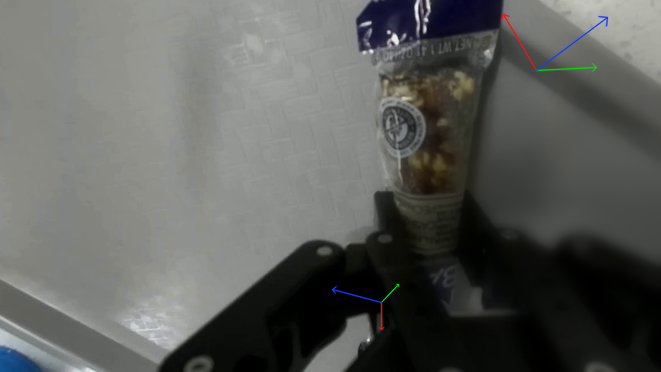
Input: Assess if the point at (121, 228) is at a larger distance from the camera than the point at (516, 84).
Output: yes
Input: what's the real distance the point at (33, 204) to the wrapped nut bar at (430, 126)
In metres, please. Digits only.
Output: 0.220
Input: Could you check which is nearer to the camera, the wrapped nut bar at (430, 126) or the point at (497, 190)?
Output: wrapped nut bar at (430, 126)
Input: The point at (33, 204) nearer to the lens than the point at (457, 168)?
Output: no
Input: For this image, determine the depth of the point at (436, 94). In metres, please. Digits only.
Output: 0.128
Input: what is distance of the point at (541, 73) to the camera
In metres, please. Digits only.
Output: 0.147
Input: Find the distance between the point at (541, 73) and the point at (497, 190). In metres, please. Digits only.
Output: 0.050
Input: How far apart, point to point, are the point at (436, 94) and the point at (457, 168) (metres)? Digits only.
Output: 0.027
